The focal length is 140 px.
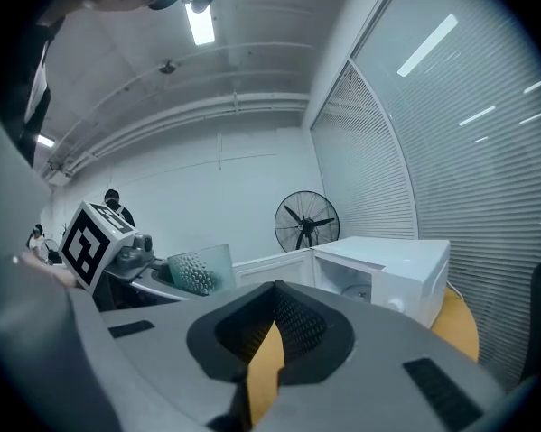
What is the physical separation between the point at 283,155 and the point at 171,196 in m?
1.777

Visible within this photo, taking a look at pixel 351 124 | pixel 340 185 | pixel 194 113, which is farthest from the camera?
pixel 194 113

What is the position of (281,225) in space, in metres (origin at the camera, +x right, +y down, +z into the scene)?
(0.128, 0.107, 1.603)

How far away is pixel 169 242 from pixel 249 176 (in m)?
1.533

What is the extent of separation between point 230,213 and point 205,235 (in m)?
0.475

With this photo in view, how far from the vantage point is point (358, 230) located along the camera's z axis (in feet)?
3.675

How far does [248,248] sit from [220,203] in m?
0.725

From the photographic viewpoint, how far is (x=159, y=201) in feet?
5.815

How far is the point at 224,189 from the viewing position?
6.027 ft

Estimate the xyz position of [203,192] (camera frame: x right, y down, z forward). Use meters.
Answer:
(-0.950, -0.333, 1.823)

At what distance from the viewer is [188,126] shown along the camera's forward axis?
188.0 cm

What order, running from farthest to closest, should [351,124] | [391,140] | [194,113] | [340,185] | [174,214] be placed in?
[174,214]
[194,113]
[340,185]
[351,124]
[391,140]

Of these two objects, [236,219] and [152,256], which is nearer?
[152,256]

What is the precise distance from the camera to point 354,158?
40.46 inches

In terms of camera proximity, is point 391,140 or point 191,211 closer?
point 391,140

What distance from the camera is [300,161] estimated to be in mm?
1885

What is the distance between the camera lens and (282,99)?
1.552 meters

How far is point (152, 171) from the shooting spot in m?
1.790

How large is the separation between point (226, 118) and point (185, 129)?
72.0 cm

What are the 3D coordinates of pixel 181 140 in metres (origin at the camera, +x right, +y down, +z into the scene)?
(-1.458, -1.245, 1.858)

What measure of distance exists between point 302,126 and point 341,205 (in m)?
1.420

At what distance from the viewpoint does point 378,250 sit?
1.159 feet

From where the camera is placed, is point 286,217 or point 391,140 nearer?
point 391,140
